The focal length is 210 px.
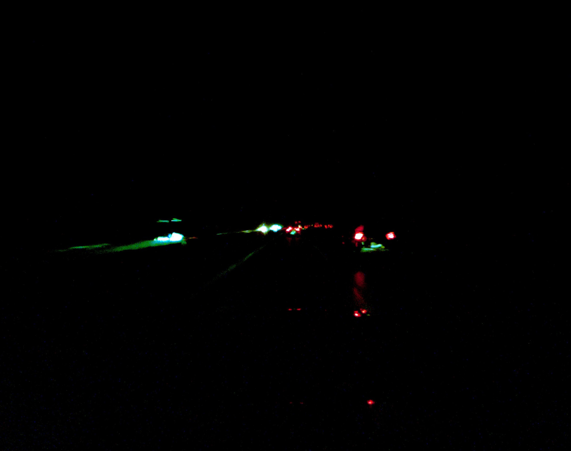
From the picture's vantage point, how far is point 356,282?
19.1 feet

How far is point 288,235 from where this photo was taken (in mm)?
28900

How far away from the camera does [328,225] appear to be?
72.4 metres

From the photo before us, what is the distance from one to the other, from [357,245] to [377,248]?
2.44ft

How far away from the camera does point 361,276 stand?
6.46 meters

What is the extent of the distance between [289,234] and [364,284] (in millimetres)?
23276

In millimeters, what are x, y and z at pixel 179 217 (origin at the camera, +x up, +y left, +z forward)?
(1058, 16258, 31612)

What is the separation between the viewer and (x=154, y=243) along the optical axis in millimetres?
8217

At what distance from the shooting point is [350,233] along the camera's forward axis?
1071 centimetres

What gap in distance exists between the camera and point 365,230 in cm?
844

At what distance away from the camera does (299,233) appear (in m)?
28.9

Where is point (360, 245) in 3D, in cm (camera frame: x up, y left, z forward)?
(-85, -281, 845)

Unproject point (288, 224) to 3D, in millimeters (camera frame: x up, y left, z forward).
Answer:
(-20, 210, 28834)

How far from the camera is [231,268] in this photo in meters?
7.94
